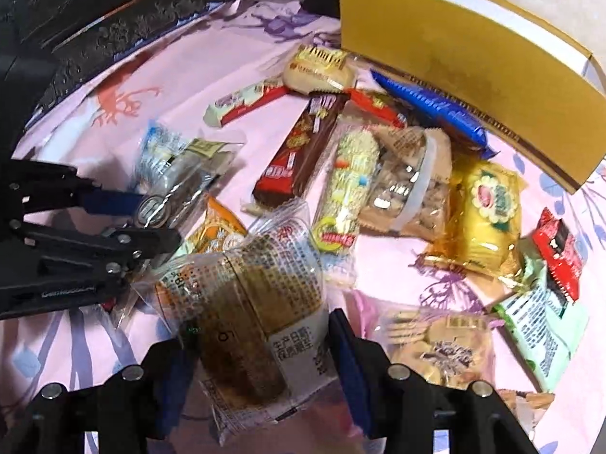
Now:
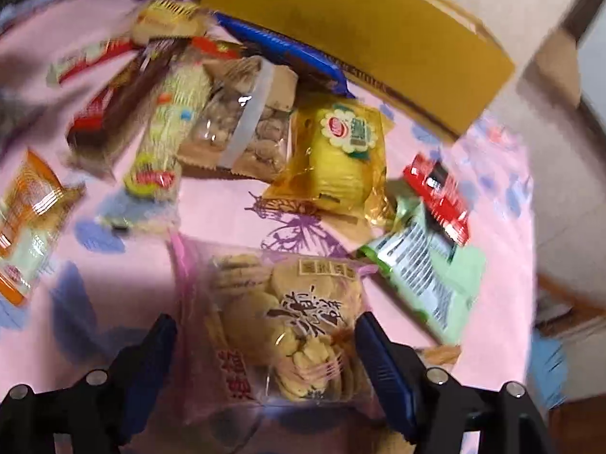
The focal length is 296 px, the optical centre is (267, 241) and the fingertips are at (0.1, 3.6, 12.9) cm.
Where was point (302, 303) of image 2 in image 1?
[447, 350]
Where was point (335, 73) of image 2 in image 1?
[481, 139]
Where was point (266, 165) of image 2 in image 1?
[427, 229]
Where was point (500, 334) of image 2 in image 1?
[590, 384]
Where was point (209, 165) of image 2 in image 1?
[383, 229]
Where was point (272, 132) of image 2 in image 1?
[435, 202]
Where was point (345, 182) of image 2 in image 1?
[489, 251]
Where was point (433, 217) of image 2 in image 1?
[552, 277]
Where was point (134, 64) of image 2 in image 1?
[305, 121]
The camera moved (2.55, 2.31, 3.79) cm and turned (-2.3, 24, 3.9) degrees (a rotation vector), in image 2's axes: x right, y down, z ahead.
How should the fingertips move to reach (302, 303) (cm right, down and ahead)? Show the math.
Match in image 1: (447, 350)
Lens distortion: too large to triangulate
Depth ≈ 11.5 cm
Right of the camera = (x - centre x) × depth / focal length = (302 - 267) × 11.5 / 296 = 1.4 cm
Down from the camera = (y - centre y) × depth / focal length = (303 - 241) × 11.5 / 296 = 2.4 cm
Offset = (right, down, depth) - fingertips = (1.4, 2.4, 11.5) - (0.1, 3.6, 12.9) = (1.3, -1.2, -1.4) cm
Between the fingers? maybe
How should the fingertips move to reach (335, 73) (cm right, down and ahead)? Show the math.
Match in image 1: (481, 139)
Lens distortion: large, but it mostly cancels out here
Without the rotation = (481, 139) rotated by (2.3, -24, -3.9) degrees = (325, 136)
Shift in y = 136 - 73 = 63 px
Pixels from centre = 136 - 241 = -105 px
Depth = (focal length × move down - pixels from centre × move ahead) / shift = (296 × 2.31 - (-105) × 3.79) / 63 = (683.76 - (-397.95)) / 63 = 1081.71 / 63 = 17.2 cm
Right of the camera ≈ 4.5 cm
Down from the camera ≈ -11.3 cm
Offset = (right, down, depth) - fingertips = (4.5, -11.3, 17.2) - (0.1, 3.6, 12.9) = (4.4, -14.9, 4.3) cm
Between the fingers? no
